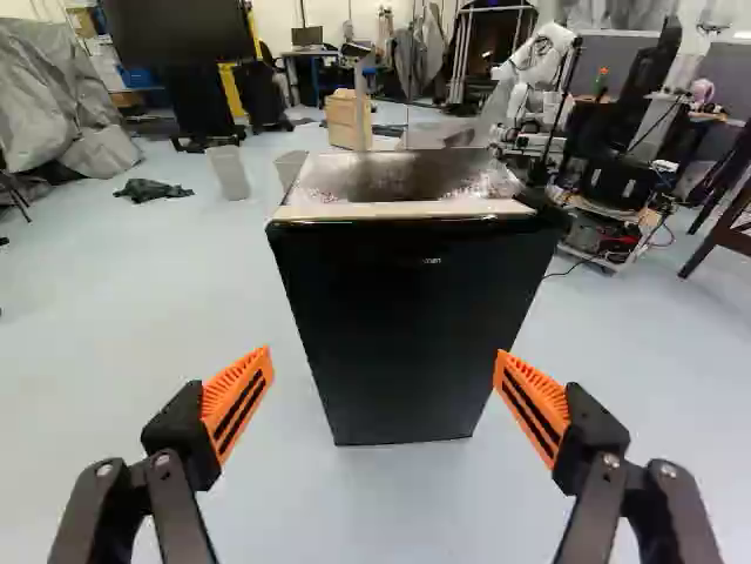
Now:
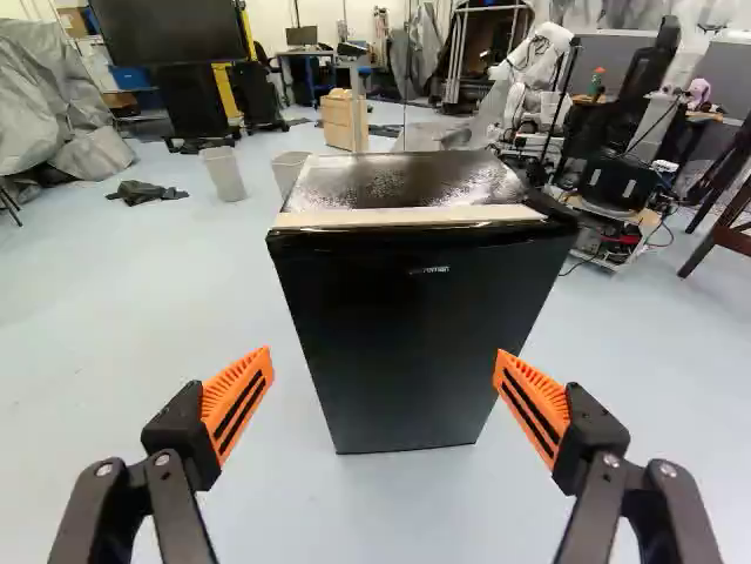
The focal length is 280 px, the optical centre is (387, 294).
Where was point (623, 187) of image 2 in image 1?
[623, 186]
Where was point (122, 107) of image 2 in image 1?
[130, 106]
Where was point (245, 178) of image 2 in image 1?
[250, 176]
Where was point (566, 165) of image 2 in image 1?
[568, 165]
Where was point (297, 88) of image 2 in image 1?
[302, 88]
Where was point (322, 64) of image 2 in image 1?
[327, 64]
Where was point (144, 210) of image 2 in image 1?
[151, 208]
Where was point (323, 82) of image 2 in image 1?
[327, 83]
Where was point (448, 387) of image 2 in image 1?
[443, 379]
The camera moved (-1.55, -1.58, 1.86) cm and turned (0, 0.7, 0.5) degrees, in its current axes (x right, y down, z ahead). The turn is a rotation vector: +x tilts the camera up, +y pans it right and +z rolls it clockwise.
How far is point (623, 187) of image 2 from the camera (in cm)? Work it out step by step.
Same point in image 1: (623, 186)
Lens distortion: small
Without the rotation = (623, 186) rotated by (0, -0.7, -0.5) degrees = (616, 185)
Parallax in x = 616 - 623 = -7 px, too small to triangulate
Depth ≈ 137.7 cm
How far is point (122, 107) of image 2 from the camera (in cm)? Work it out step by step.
Same point in image 1: (130, 106)
Lens distortion: too large to triangulate
Depth ≈ 451.0 cm
